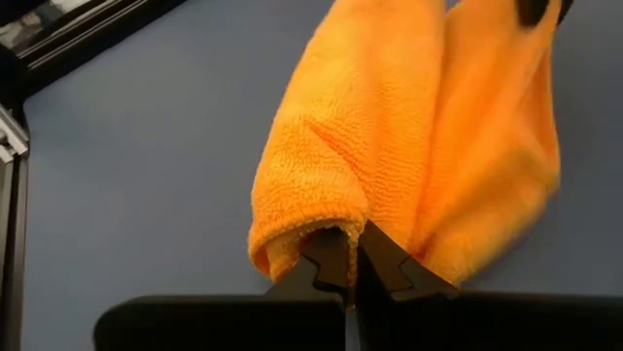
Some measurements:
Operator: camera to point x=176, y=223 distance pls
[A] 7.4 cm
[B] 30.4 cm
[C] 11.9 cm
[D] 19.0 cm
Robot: D
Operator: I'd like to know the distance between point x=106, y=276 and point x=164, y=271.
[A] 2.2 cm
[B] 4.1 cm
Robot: B
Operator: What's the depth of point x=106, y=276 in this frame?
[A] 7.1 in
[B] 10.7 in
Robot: A
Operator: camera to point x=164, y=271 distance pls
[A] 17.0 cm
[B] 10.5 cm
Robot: A
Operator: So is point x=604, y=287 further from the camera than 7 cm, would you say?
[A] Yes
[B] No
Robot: A
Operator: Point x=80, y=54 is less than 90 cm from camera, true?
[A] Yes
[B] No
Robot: A
